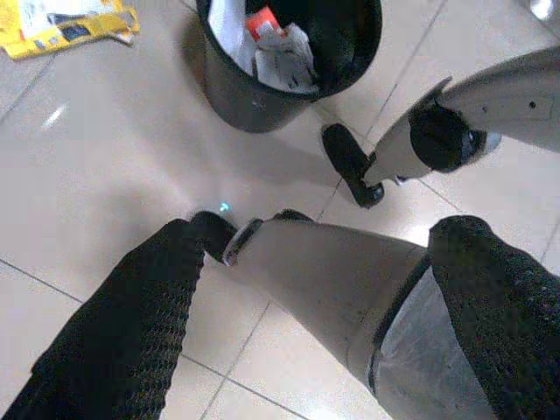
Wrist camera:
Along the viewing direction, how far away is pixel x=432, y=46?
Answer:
31.4 inches
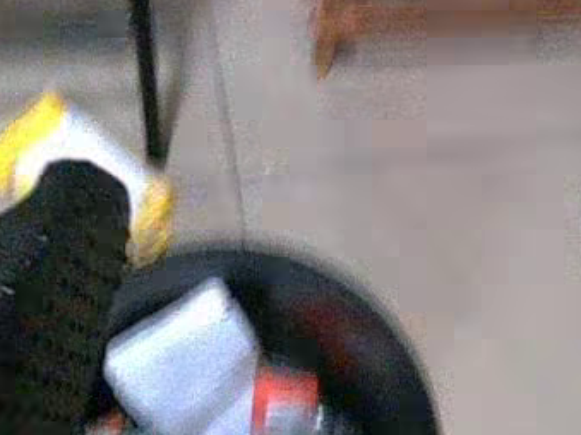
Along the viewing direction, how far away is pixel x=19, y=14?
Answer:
32.6 inches
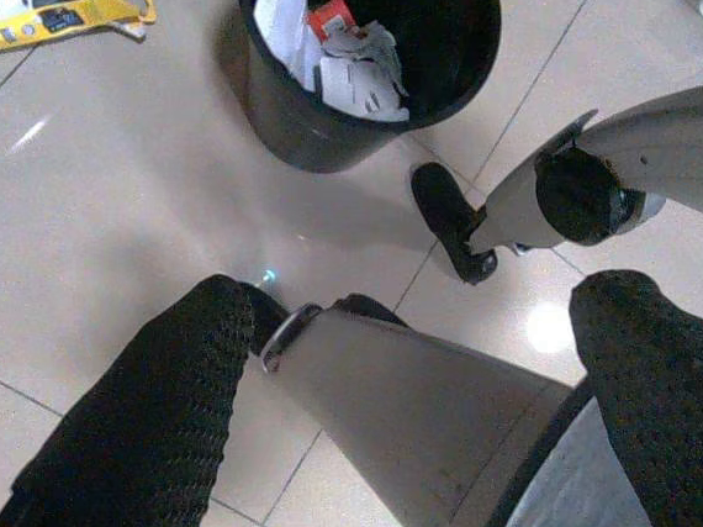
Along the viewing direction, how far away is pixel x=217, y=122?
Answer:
25.3 inches
